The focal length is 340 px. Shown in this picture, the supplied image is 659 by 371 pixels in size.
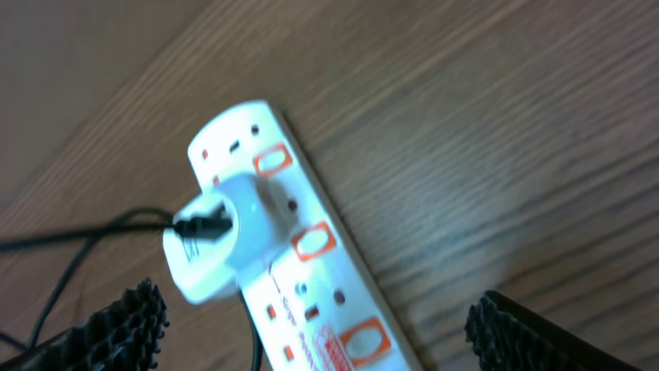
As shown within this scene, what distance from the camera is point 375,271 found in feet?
0.61

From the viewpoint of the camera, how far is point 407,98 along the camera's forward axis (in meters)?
0.20

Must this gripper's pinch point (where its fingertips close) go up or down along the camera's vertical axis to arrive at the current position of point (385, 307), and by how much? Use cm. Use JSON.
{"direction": "down", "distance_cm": 2.8}

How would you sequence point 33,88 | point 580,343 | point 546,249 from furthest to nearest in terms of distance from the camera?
point 33,88, point 546,249, point 580,343

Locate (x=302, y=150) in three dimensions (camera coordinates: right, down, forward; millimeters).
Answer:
(-16, -21, 218)

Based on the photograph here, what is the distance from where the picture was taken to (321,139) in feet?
0.70

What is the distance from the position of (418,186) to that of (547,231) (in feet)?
0.21

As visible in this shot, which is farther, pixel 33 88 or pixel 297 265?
pixel 33 88

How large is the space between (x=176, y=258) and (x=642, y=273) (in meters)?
0.21

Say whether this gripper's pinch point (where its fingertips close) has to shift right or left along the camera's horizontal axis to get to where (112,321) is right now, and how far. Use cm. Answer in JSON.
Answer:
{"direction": "left", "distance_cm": 4.6}

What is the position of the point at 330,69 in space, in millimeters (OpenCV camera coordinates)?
(2, -75, 220)

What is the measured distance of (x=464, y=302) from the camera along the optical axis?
0.16 metres

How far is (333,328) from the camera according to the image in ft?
0.53

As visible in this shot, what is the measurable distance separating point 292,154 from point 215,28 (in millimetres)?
150

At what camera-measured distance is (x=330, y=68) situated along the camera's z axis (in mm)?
220

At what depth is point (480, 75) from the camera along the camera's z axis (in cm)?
17.9

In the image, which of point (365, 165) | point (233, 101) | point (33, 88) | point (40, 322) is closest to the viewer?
point (365, 165)

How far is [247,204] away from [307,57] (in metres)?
0.12

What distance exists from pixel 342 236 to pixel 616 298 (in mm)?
123

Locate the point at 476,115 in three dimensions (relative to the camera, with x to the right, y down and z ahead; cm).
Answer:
(7.9, -3.6, 17.7)

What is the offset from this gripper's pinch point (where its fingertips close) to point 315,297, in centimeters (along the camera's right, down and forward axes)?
(-0.6, 2.3, 7.5)

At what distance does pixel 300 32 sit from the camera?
236 mm

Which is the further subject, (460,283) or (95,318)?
(460,283)

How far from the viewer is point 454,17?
0.19 metres

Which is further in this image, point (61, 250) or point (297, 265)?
point (61, 250)

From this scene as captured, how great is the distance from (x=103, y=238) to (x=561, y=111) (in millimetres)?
342

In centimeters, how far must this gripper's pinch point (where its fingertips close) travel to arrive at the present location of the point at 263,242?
7.0
